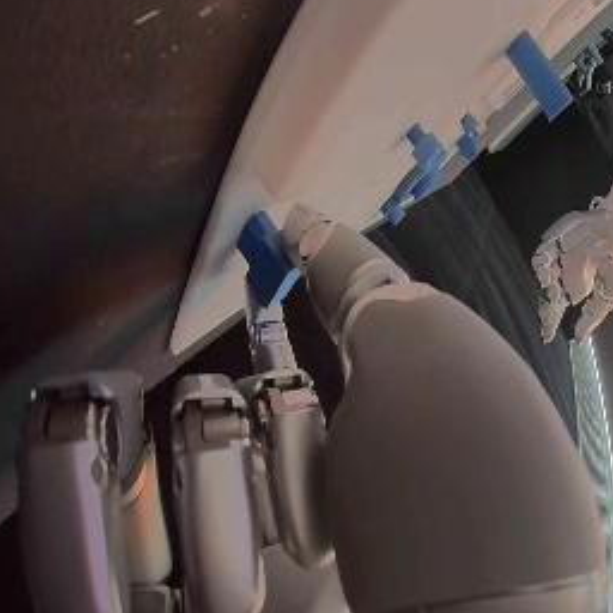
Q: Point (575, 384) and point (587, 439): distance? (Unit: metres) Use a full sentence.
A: In the real scene, point (575, 384) and point (587, 439) are separated by 0.61 metres, point to point.
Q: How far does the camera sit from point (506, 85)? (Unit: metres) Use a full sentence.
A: From where the picture was taken, point (506, 85) is about 0.21 metres away.
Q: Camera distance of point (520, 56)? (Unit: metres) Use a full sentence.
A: Point (520, 56) lies at roughly 0.12 metres from the camera.
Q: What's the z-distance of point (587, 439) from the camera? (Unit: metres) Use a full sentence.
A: The z-distance from the camera to point (587, 439) is 1.52 metres.
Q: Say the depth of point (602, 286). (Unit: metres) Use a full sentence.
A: The range from the camera to point (602, 286) is 0.28 metres.
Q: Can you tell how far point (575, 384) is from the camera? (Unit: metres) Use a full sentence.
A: Point (575, 384) appears at a camera distance of 1.99 metres.
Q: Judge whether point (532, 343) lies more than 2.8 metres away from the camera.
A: No
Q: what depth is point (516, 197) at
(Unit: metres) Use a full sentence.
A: Seen from the camera, point (516, 197) lies at a depth of 2.22 metres.
